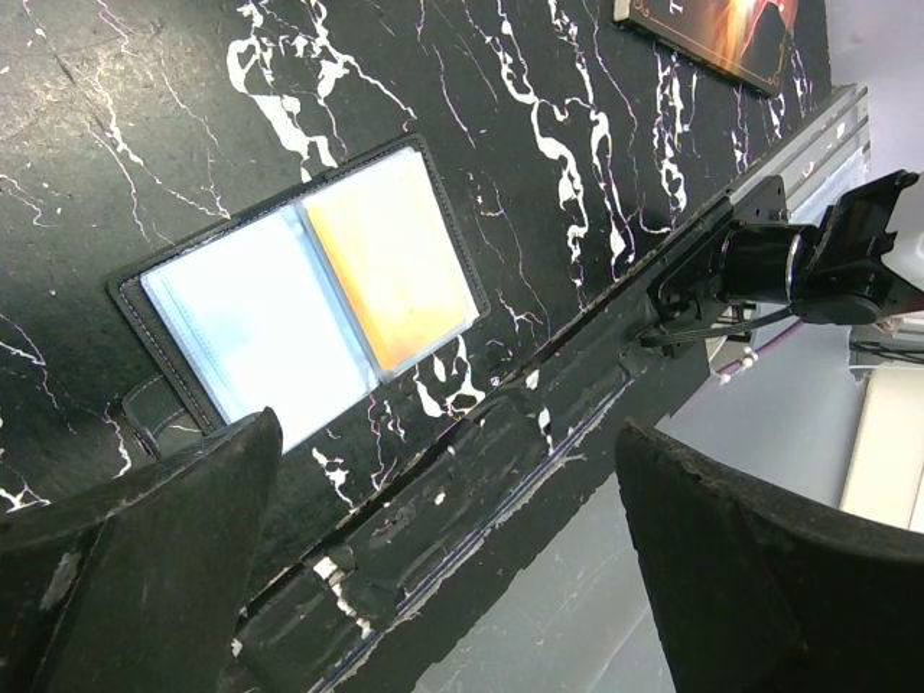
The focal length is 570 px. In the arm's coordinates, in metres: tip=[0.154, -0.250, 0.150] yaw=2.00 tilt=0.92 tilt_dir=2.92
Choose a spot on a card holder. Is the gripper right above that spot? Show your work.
Card holder: pixel (361, 241)
Where the gripper would land: (271, 350)
Error right in the picture ≈ 0.044 m
Error up in the picture ≈ 0.047 m
Picture right, in the arm's axes = (cos(yaw), sin(yaw)) = (cos(2.00), sin(2.00)) = (-0.416, 0.909)
Picture up, in the arm's axes = (-sin(yaw), cos(yaw)) = (-0.909, -0.416)
Move = error right × picture right + error up × picture up = 0.044 × (-0.416, 0.909) + 0.047 × (-0.909, -0.416) = (-0.061, 0.020) m
Goal = tip + move = (0.154, -0.250) + (-0.061, 0.020) = (0.093, -0.230) m
Distance to move = √((-0.061)² + 0.020²) = 0.064 m
Lined up (within 0.02 m)? 0.064 ≥ 0.02, so no
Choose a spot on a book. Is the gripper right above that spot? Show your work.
Book: pixel (739, 36)
Where the gripper would land: (271, 350)
Error right in the picture ≈ 0.365 m
Error up in the picture ≈ 0.200 m
Picture right, in the arm's axes = (cos(yaw), sin(yaw)) = (cos(2.00), sin(2.00)) = (-0.416, 0.909)
Picture up, in the arm's axes = (-sin(yaw), cos(yaw)) = (-0.909, -0.416)
Move = error right × picture right + error up × picture up = 0.365 × (-0.416, 0.909) + 0.200 × (-0.909, -0.416) = (-0.334, 0.249) m
Goal = tip + move = (0.154, -0.250) + (-0.334, 0.249) = (-0.180, -0.001) m
Distance to move = √((-0.334)² + 0.249²) = 0.417 m
Lined up (within 0.02 m)? 0.417 ≥ 0.02, so no
